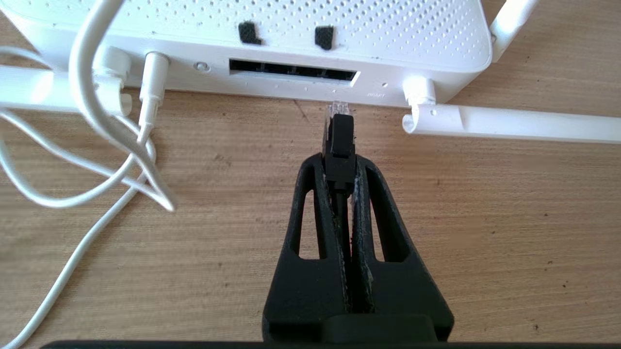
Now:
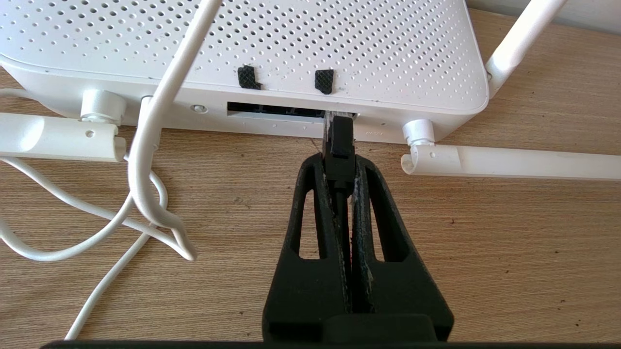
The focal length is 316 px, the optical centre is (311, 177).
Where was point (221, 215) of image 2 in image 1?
[202, 171]
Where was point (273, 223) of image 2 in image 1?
[253, 179]
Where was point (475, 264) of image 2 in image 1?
[460, 224]
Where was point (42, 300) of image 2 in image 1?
[26, 246]
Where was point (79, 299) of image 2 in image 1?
[61, 246]
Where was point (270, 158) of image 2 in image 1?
[252, 117]
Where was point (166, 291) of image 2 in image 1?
[146, 241]
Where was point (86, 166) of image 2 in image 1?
[69, 122]
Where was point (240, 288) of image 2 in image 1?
[219, 240]
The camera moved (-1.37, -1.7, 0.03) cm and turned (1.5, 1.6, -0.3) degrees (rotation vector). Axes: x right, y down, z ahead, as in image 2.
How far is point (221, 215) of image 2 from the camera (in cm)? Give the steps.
In image 1: (202, 171)
Lens distortion: small
With the camera's turn undone = (202, 171) rotated by (-1.5, -1.6, 0.3) degrees = (192, 179)
Disparity in y = 179 - 215 = -36 px
Pixels from centre = 179 - 177 = 2 px
Depth = (focal length * move down - pixels from centre * move ahead) / disparity = (316 * (-1.7) - 2 * 0.03) / (-36) = (-537.2 - 0.06) / (-36) = -537.26 / (-36) = 14.9 cm
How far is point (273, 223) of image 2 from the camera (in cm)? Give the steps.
In image 1: (253, 179)
Lens distortion: small
With the camera's turn undone = (253, 179) rotated by (-1.5, -1.6, 0.3) degrees = (244, 187)
Disparity in y = 187 - 223 = -36 px
Pixels from centre = 187 - 177 = 10 px
Depth = (focal length * move down - pixels from centre * move ahead) / disparity = (316 * (-1.7) - 10 * 0.03) / (-36) = (-537.2 - 0.3) / (-36) = -537.5 / (-36) = 14.9 cm
